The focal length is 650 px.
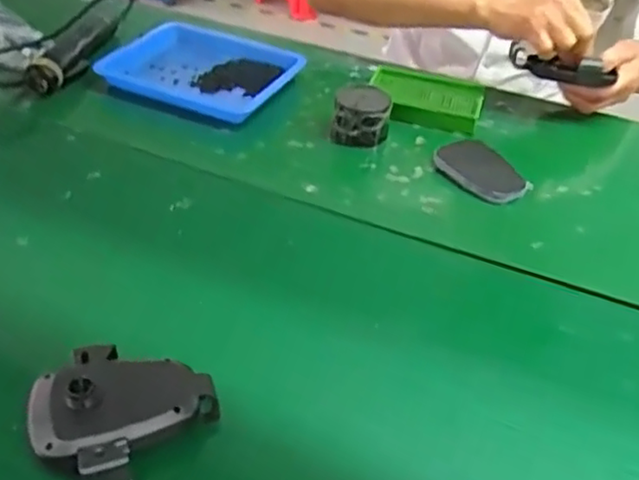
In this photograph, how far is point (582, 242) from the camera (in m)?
0.617

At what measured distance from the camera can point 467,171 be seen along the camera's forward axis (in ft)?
2.230

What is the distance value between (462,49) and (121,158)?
56.5 cm

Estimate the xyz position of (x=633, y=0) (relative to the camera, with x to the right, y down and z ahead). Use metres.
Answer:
(0.459, -0.350, 0.957)

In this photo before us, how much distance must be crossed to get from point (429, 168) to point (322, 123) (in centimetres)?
14.9

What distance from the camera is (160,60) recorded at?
2.880ft

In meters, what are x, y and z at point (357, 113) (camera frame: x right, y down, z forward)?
(0.040, -0.136, 0.702)

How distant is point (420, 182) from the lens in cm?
68.0

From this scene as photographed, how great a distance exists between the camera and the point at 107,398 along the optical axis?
0.409 meters

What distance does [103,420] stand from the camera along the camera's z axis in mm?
402

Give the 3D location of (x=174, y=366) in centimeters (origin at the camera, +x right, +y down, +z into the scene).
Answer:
(-9.7, 8.4, 43.7)

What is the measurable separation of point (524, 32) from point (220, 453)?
566 mm

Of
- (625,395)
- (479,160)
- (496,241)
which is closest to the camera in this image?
(625,395)

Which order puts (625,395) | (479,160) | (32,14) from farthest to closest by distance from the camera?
1. (32,14)
2. (479,160)
3. (625,395)

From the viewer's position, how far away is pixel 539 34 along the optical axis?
0.718m

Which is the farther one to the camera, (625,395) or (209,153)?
(209,153)

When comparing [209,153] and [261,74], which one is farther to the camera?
[261,74]

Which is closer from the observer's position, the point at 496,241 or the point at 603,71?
the point at 496,241

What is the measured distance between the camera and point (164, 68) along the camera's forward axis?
33.65 inches

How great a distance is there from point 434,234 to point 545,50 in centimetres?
27.1

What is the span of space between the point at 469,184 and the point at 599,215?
0.427 feet

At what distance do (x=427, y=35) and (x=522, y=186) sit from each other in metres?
0.466

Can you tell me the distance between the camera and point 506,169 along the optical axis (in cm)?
68.1
